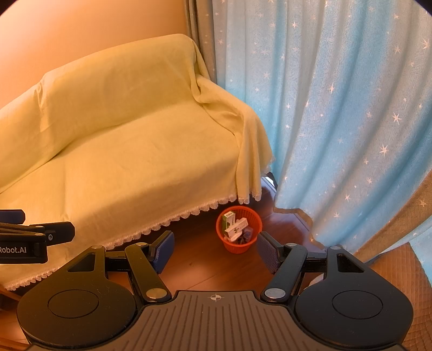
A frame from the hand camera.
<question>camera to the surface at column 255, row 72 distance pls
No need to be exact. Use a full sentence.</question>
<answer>From the lens, the surface at column 255, row 72 is about 791 mm away.</answer>
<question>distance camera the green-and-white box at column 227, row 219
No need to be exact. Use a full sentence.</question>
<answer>The green-and-white box at column 227, row 219 sits 948 mm from the camera.</answer>
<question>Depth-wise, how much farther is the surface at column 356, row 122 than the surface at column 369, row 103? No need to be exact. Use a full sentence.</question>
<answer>The surface at column 356, row 122 is farther from the camera than the surface at column 369, row 103 by 77 mm.</answer>
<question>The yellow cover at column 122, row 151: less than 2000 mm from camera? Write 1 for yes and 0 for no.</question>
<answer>1</answer>
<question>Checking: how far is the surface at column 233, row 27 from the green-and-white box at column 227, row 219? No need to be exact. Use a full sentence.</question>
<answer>The segment joining the surface at column 233, row 27 and the green-and-white box at column 227, row 219 has a length of 926 mm.</answer>
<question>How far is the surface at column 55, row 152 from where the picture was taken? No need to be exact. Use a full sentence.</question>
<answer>The surface at column 55, row 152 is at a depth of 827 mm.</answer>
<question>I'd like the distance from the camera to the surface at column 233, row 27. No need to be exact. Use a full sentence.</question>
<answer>The camera sees the surface at column 233, row 27 at a depth of 733 mm.</answer>
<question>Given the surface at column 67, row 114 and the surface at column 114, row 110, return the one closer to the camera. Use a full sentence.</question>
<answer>Comparing the surface at column 67, row 114 and the surface at column 114, row 110, the smaller distance from the camera belongs to the surface at column 67, row 114.</answer>
